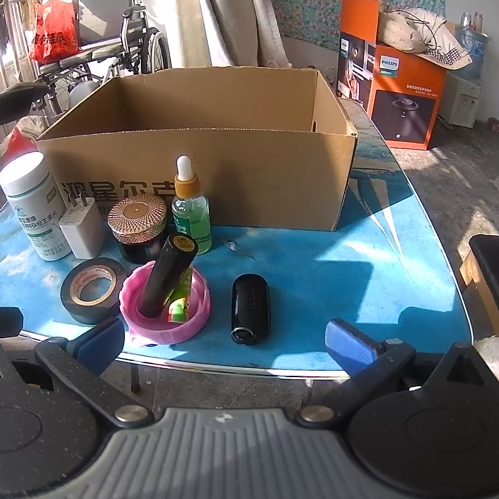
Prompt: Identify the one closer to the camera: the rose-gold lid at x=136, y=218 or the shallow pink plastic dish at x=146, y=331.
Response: The shallow pink plastic dish

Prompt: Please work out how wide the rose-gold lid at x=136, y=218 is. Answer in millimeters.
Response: Approximately 53 millimeters

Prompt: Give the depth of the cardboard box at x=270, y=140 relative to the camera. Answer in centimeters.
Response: Approximately 25.1 centimeters

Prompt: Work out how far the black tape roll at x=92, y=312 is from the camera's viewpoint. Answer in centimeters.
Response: Approximately 24.8 centimeters

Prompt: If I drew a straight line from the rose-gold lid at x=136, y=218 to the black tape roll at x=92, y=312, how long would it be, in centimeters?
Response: Approximately 9.3 centimeters

